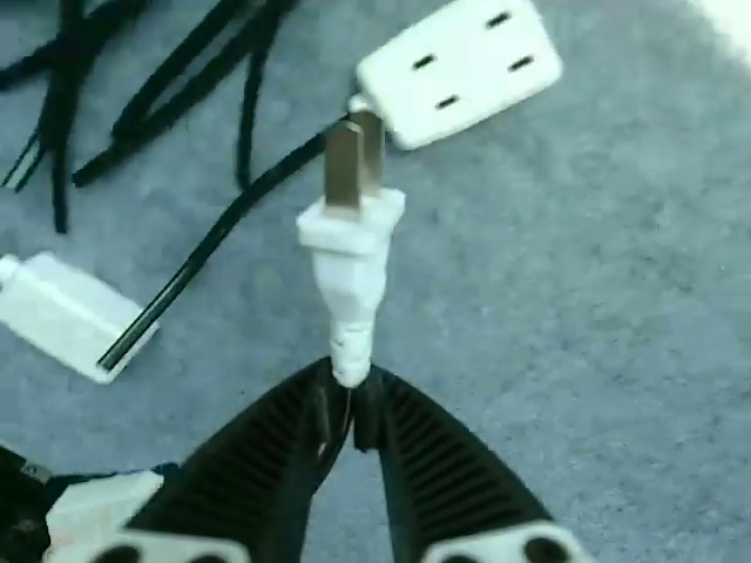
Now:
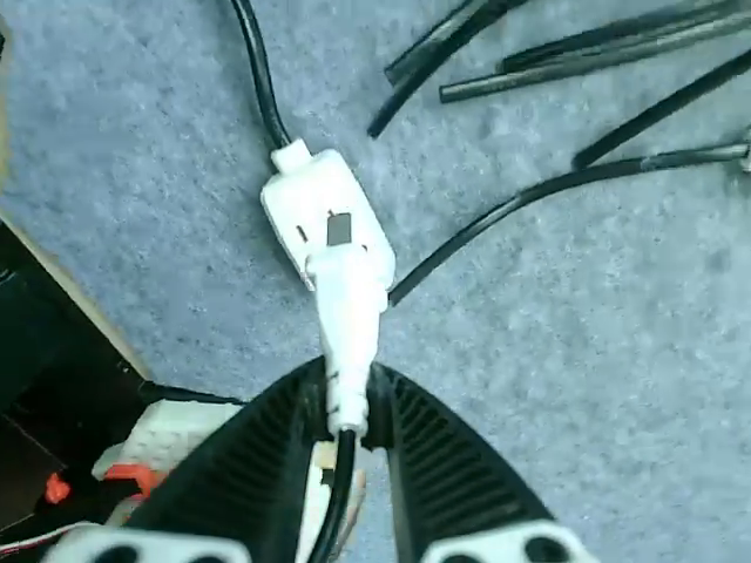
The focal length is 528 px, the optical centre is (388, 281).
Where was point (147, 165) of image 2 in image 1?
out of view
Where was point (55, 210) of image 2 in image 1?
out of view
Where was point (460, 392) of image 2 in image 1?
hidden
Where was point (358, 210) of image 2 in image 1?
[71, 299]
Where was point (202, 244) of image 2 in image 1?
[11, 365]
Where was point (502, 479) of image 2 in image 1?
on the gripper
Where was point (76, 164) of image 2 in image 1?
out of view
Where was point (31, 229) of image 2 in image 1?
out of view
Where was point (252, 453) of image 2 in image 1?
on the gripper
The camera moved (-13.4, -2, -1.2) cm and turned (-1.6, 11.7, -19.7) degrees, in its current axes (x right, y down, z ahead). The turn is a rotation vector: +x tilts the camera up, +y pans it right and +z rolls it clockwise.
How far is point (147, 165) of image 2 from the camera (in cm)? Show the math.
Same point in image 1: out of view, so can't triangulate
Estimated depth ≈ 18.6 cm
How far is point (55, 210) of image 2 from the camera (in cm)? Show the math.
Same point in image 1: out of view, so can't triangulate
Estimated depth ≈ 19.6 cm
